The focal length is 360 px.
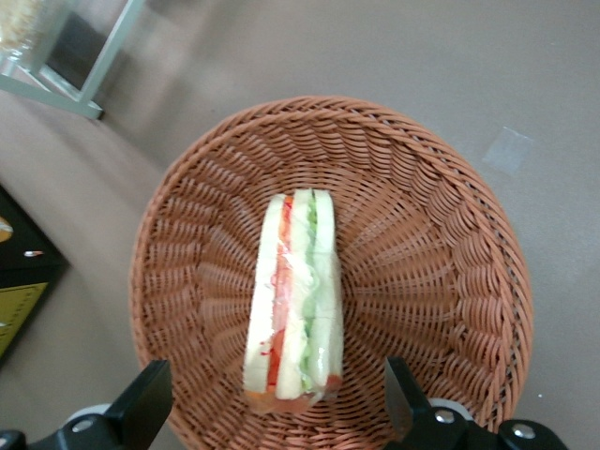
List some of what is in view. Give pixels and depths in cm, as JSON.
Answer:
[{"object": "reddish-brown wicker basket", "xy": [441, 244], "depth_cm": 26.7}, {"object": "sandwich", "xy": [295, 295], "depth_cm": 21.6}]

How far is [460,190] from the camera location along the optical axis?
221 millimetres

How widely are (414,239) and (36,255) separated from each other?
369 mm

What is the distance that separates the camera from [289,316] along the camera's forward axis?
20.7 cm

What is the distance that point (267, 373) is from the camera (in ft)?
0.629

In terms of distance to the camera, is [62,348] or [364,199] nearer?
[364,199]

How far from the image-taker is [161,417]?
127 millimetres

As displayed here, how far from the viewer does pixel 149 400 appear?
0.117m

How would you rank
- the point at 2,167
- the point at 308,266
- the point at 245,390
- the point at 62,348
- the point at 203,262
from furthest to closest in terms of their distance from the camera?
1. the point at 2,167
2. the point at 62,348
3. the point at 203,262
4. the point at 308,266
5. the point at 245,390

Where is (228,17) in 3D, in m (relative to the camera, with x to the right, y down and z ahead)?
(-0.070, -0.200, 0.339)

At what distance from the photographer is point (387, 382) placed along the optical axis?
5.35 inches

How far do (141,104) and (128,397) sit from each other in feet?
1.097

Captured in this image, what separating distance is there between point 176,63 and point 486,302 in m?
0.344

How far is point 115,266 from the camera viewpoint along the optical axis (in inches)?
14.80

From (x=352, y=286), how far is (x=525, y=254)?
0.128 metres

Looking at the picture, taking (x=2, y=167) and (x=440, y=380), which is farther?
(x=2, y=167)

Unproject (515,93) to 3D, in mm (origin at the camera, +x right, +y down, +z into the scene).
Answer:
(157, -101, 267)

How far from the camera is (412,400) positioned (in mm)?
107
